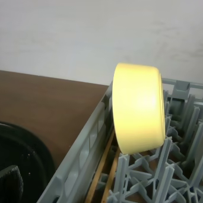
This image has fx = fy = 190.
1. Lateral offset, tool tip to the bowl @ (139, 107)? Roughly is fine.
3 centimeters to the right
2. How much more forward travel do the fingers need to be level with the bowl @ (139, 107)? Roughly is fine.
12 centimeters
